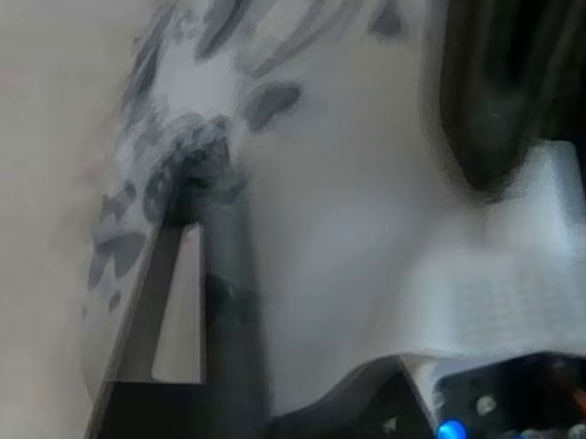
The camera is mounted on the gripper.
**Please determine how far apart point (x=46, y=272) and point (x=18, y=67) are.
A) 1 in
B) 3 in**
B

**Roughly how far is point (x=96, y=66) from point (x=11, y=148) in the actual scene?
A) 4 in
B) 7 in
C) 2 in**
C

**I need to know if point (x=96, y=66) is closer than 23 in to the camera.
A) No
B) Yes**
B

